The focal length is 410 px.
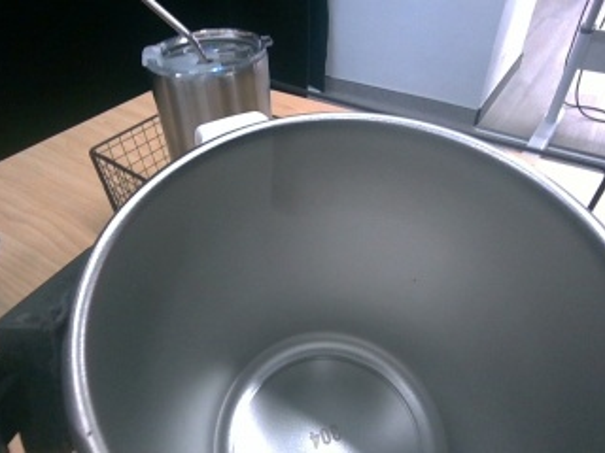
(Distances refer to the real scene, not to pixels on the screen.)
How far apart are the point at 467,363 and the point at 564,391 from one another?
2.3 cm

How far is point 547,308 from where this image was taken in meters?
0.080

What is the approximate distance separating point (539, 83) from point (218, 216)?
2.460 meters

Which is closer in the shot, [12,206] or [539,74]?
[12,206]

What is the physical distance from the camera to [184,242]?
0.086m

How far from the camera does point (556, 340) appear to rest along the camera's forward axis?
3.08 inches

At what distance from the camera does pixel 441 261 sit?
0.319ft

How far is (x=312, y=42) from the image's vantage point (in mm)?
1939

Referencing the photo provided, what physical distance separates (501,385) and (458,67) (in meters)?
1.885

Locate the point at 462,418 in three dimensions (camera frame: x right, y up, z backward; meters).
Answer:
(0.038, -0.046, -0.098)

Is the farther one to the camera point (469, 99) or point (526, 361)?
point (469, 99)

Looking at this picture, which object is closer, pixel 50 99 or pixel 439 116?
pixel 50 99

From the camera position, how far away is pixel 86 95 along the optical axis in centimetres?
100.2

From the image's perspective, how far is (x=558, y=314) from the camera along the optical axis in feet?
0.256

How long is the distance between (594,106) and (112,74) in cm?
208.1

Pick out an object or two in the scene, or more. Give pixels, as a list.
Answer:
- metal straw (182, 27)

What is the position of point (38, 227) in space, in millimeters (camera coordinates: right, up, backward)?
(-265, -1, -408)

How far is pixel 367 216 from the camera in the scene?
10.0 centimetres
